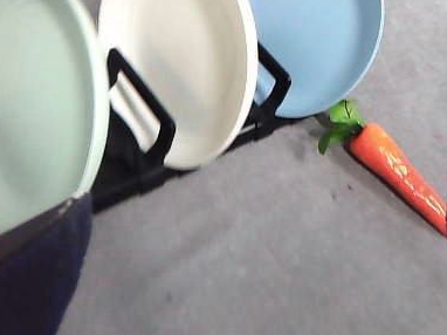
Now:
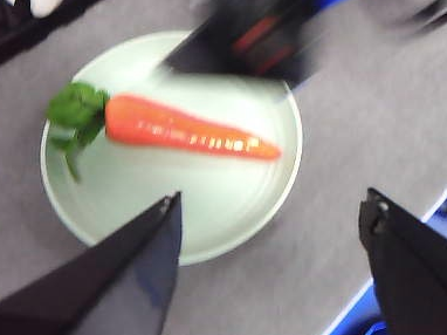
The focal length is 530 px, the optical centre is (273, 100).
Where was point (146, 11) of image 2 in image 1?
[254, 177]
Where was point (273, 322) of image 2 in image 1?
out of view
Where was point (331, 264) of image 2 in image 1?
out of view
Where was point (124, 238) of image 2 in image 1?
on the gripper
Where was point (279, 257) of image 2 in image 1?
out of view
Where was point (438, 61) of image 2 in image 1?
out of view
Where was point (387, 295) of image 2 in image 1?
on the gripper
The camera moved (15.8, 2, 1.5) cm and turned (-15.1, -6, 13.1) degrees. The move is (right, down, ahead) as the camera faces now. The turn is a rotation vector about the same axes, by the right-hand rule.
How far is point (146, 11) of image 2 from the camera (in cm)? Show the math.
Match in image 1: (254, 177)
Lens distortion: small
With the camera's turn undone = (254, 177) rotated by (15.1, 6, -13.1) degrees = (311, 34)
Parallax in x = 311 − 146 = 165 px
Pixels from centre = 311 − 273 = 38 px
Depth = (focal length × move right − pixels from centre × move ahead) / parallax = (530 × 15.8 − 38 × 1.5) / 165 = (8374 − 57) / 165 = 8317 / 165 = 50.4 cm
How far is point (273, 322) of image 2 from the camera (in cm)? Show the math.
Match in image 1: out of view, so can't triangulate
Depth by eye ≈ 37.4 cm
